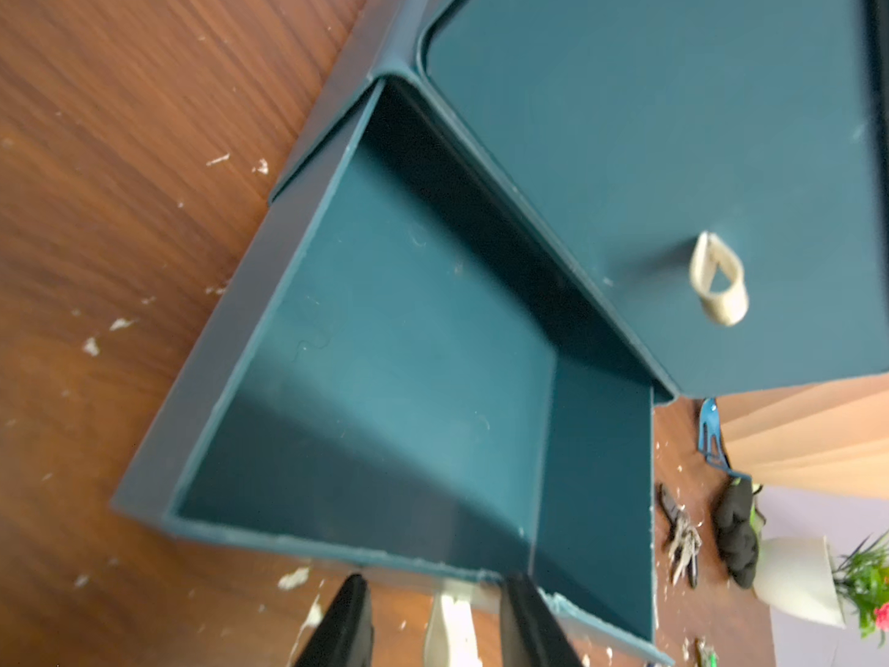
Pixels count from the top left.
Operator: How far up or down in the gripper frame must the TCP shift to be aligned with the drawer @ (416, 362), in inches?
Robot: 0.1 in up
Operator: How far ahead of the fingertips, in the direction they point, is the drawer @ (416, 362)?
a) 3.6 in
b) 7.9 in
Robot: a)
